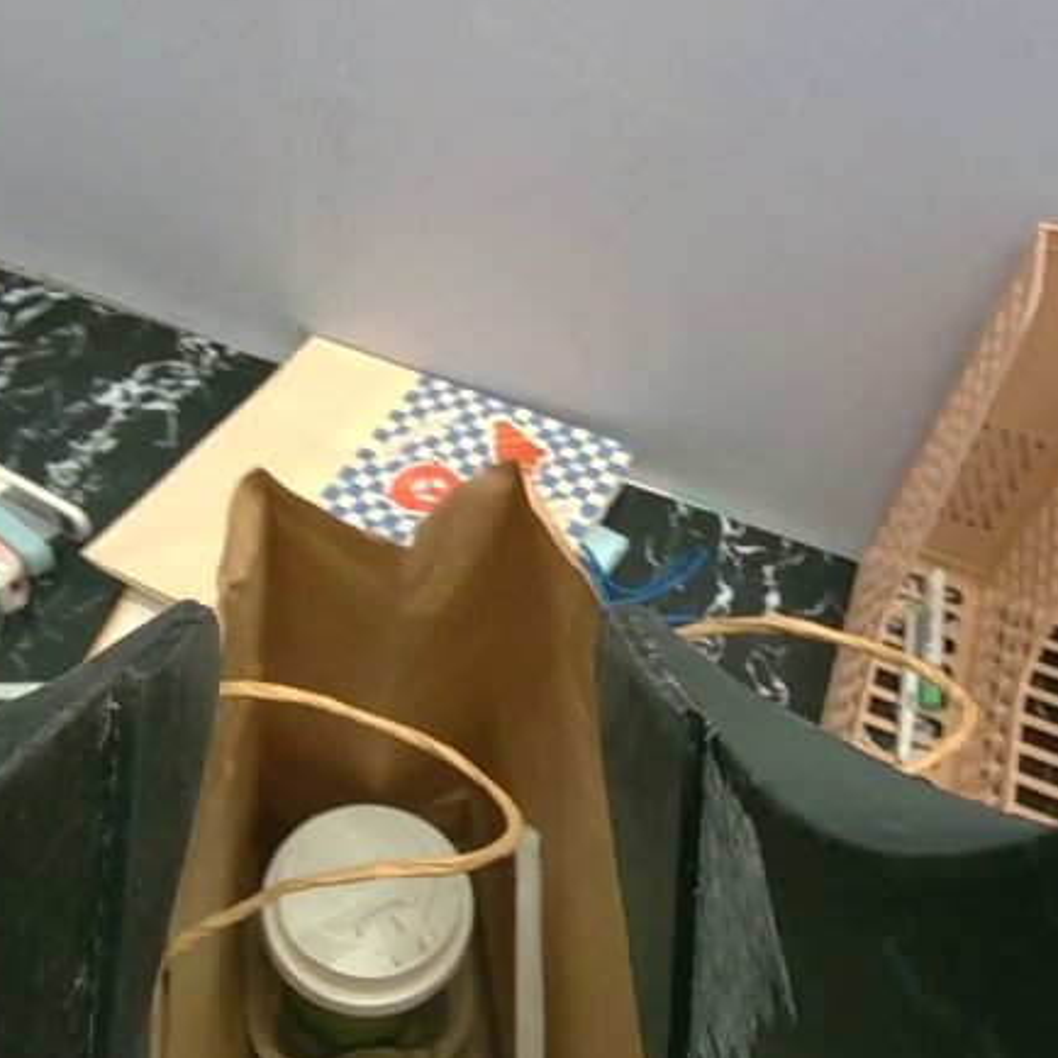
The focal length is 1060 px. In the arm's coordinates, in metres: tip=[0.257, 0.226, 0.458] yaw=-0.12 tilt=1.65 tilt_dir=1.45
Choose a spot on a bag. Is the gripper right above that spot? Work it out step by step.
Bag: at (435, 632)
Going straight down, the gripper lands: below the image
Offset right in the image ≈ 0.013 m
Offset up in the image ≈ 0.147 m
Image right, in the arm's axes = (cos(yaw), sin(yaw)) = (cos(-0.12), sin(-0.12)) = (0.993, -0.120)
Image up, in the arm's axes = (-sin(yaw), cos(yaw)) = (0.120, 0.993)
Move = offset right × image right + offset up × image up = 0.013 × (0.993, -0.120) + 0.147 × (0.120, 0.993) = (0.031, 0.144) m
Target = tip + move = (0.257, 0.226) + (0.031, 0.144) = (0.288, 0.370) m
Length of the move = √(0.031² + 0.144²) = 0.147 m
Lined up (within 0.02 m)? 0.147 ≥ 0.02, so no
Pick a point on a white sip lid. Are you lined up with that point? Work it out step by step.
White sip lid: at (371, 937)
Going straight down, the gripper lands: below the image
Offset right in the image ≈ -0.010 m
Offset up in the image ≈ 0.082 m
Image right, in the arm's axes = (cos(yaw), sin(yaw)) = (cos(-0.12), sin(-0.12)) = (0.993, -0.120)
Image up, in the arm's axes = (-sin(yaw), cos(yaw)) = (0.120, 0.993)
Move = offset right × image right + offset up × image up = -0.010 × (0.993, -0.120) + 0.082 × (0.120, 0.993) = (0.000, 0.083) m
Target = tip + move = (0.257, 0.226) + (0.000, 0.083) = (0.257, 0.309) m
Length of the move = √(0.000² + 0.083²) = 0.083 m
Lined up (within 0.02 m)? 0.083 ≥ 0.02, so no
